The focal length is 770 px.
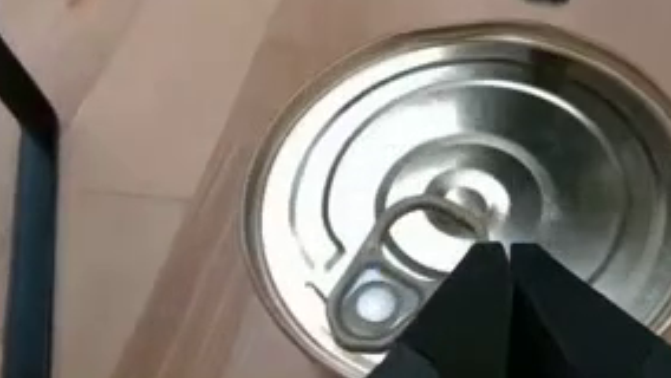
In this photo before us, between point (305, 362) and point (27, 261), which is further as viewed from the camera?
point (27, 261)

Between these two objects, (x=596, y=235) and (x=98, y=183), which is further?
(x=98, y=183)

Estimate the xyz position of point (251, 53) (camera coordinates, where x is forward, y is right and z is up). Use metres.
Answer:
(0.244, -0.026, 0.043)

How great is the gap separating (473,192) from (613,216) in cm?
2.5

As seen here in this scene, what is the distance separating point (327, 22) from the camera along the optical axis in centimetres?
24.7

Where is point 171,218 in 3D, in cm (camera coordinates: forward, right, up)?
(21.1, -4.3, -0.8)

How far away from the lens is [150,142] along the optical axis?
8.98 inches

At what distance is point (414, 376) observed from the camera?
68 mm

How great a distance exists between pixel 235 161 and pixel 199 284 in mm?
39

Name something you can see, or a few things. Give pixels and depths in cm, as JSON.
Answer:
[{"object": "loose silvery pull-tab tin", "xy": [478, 206], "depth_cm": 13.7}]

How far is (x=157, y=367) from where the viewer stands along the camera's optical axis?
0.606 feet

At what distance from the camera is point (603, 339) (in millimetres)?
73

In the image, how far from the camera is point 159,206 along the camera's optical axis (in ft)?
0.700

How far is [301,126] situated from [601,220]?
0.197 feet

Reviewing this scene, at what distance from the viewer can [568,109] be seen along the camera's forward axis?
0.141 metres

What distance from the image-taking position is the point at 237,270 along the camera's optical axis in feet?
0.647

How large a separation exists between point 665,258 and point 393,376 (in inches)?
2.98
